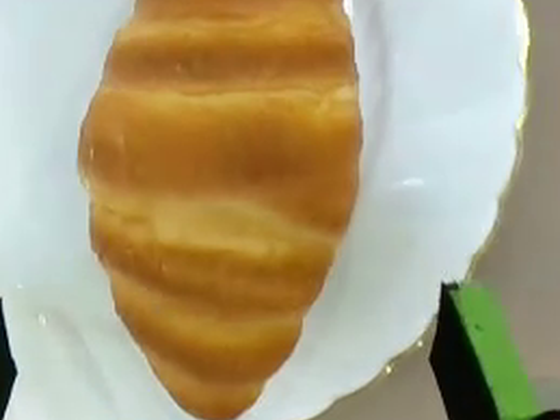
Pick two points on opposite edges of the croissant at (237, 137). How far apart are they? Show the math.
Physical size ≈ 6.6 cm
Endpoints: (100, 86), (358, 182)
Apparent size = sqrt((358 - 100)^2 + (182 - 86)^2) = 275 px
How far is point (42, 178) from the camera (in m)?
0.22
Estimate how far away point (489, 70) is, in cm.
20.2
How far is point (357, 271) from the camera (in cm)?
21.5
